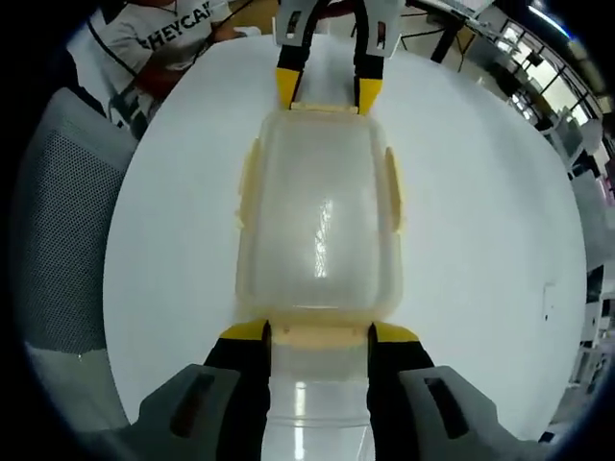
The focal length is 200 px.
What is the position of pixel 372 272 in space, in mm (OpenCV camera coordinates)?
(39, 26, 133)

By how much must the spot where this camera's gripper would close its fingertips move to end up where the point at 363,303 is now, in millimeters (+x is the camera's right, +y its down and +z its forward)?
(21, -10, 0)

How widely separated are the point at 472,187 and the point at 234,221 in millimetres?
232

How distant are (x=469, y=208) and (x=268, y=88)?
0.248 metres

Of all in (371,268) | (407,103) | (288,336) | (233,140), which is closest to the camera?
(288,336)

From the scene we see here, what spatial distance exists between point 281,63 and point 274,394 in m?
0.255

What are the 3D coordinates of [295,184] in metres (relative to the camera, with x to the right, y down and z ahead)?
(-0.014, -0.036, 0.146)

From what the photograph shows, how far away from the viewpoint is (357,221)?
14.1 centimetres

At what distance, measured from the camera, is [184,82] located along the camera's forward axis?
0.192m

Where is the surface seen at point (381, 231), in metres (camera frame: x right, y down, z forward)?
(0.048, -0.002, 0.140)

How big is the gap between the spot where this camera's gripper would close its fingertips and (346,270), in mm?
33

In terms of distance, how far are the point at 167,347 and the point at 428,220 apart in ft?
0.790

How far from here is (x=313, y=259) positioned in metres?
0.133

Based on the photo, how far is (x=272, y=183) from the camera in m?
0.146

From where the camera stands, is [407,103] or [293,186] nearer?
[293,186]

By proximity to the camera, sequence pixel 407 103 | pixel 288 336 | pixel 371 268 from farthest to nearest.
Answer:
pixel 407 103
pixel 371 268
pixel 288 336

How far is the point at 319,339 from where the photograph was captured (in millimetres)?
110

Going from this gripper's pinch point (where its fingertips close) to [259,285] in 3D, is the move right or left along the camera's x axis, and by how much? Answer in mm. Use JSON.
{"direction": "left", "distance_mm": 48}

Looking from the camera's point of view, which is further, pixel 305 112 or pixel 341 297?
pixel 305 112

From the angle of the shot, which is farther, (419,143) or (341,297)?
(419,143)

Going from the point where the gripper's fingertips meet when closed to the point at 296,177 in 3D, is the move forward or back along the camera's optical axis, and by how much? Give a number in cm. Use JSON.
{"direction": "forward", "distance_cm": 2.0}

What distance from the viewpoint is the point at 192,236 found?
0.138 meters

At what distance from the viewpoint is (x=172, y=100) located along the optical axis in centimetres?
18.0

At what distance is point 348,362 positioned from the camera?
0.400 feet

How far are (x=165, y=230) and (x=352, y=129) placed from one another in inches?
7.26

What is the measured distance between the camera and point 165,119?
170 mm

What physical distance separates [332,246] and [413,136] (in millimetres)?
146
